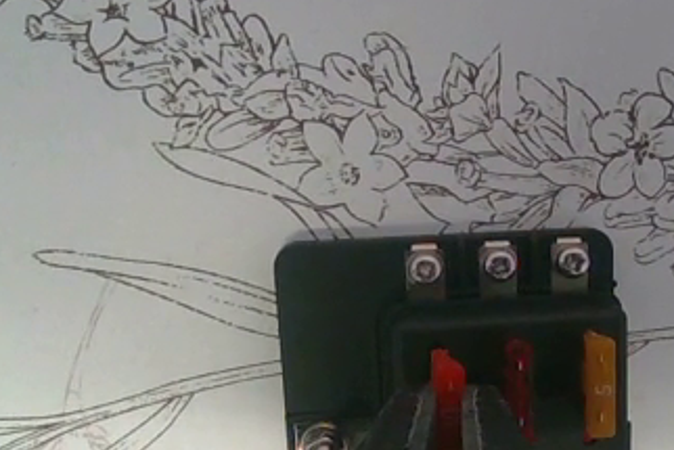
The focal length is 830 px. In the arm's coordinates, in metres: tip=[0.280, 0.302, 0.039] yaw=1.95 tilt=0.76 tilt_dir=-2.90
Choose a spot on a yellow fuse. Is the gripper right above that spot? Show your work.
Yellow fuse: at (597, 386)
Going straight down, the gripper lands at: (425, 407)
Error right in the picture ~ 0.034 m
Error up in the picture ~ 0.002 m
Picture right, in the arm's axes = (cos(yaw), sin(yaw)) = (cos(1.95), sin(1.95)) = (-0.370, 0.929)
Picture up, in the arm's axes = (-sin(yaw), cos(yaw)) = (-0.929, -0.370)
Move = error right * picture right + error up * picture up = 0.034 * (-0.370, 0.929) + 0.002 * (-0.929, -0.370) = (-0.014, 0.031) m
Target = tip + move = (0.280, 0.302) + (-0.014, 0.031) = (0.266, 0.333) m
Length of the move = sqrt((-0.014)**2 + 0.031**2) = 0.034 m
Lined up (within 0.02 m)? 0.034 >= 0.02, so no
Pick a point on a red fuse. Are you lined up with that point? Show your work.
Red fuse: at (446, 377)
Going straight down, the gripper lands at: (425, 407)
Error right in the picture ~ 0.004 m
Error up in the picture ~ 0.006 m
Picture right, in the arm's axes = (cos(yaw), sin(yaw)) = (cos(1.95), sin(1.95)) = (-0.370, 0.929)
Picture up, in the arm's axes = (-sin(yaw), cos(yaw)) = (-0.929, -0.370)
Move = error right * picture right + error up * picture up = 0.004 * (-0.370, 0.929) + 0.006 * (-0.929, -0.370) = (-0.007, 0.001) m
Target = tip + move = (0.280, 0.302) + (-0.007, 0.001) = (0.273, 0.303) m
Length of the move = sqrt((-0.007)**2 + 0.001**2) = 0.007 m
Lined up (within 0.02 m)? 0.007 < 0.02, so yes
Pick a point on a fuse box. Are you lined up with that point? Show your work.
Fuse box: at (335, 327)
Going straight down, the gripper lands at: (425, 407)
Error right in the picture ~ -0.016 m
Error up in the picture ~ 0.012 m
Picture right, in the arm's axes = (cos(yaw), sin(yaw)) = (cos(1.95), sin(1.95)) = (-0.370, 0.929)
Picture up, in the arm's axes = (-sin(yaw), cos(yaw)) = (-0.929, -0.370)
Move = error right * picture right + error up * picture up = -0.016 * (-0.370, 0.929) + 0.012 * (-0.929, -0.370) = (-0.005, -0.019) m
Target = tip + move = (0.280, 0.302) + (-0.005, -0.019) = (0.275, 0.283) m
Length of the move = sqrt((-0.005)**2 + (-0.019)**2) = 0.01965 m
Lined up (within 0.02 m)? 0.01965 < 0.02, so yes
